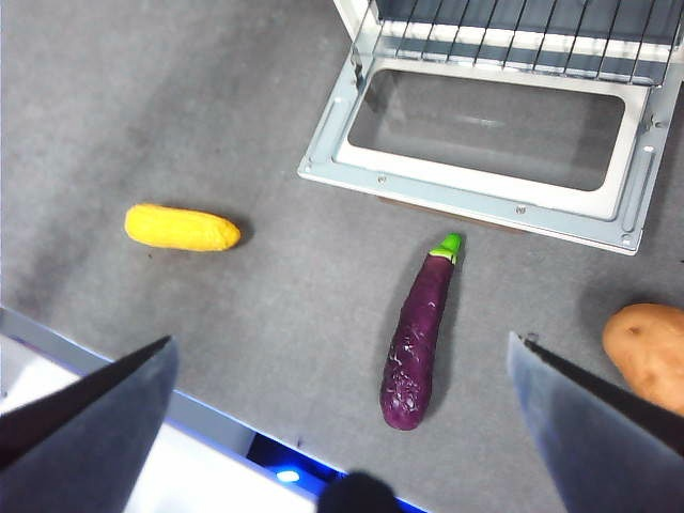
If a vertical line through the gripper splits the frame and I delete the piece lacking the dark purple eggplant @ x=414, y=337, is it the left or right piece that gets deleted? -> left
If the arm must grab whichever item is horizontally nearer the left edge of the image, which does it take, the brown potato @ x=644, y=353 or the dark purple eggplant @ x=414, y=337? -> the dark purple eggplant
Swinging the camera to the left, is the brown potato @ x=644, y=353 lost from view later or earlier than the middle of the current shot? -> earlier
